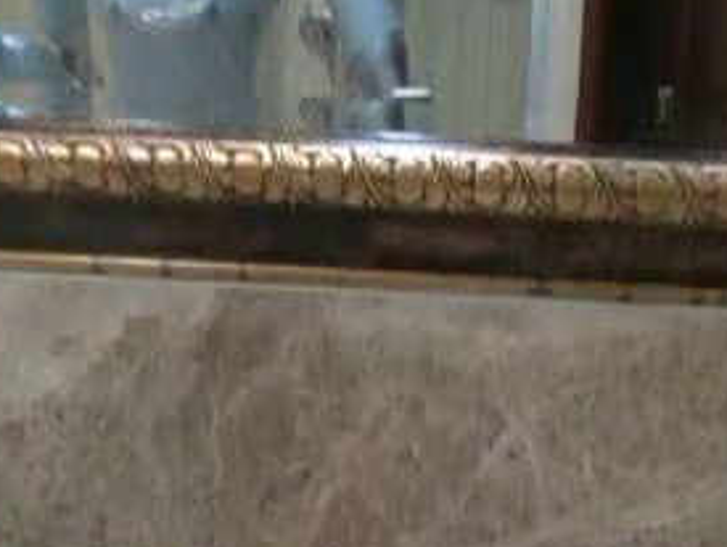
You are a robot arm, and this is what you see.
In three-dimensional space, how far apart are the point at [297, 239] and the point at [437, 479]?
Roughly 11.6 centimeters.
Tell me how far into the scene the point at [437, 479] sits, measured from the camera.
Roughly 44.0 centimeters.
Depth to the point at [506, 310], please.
Roughly 43.1 centimeters.
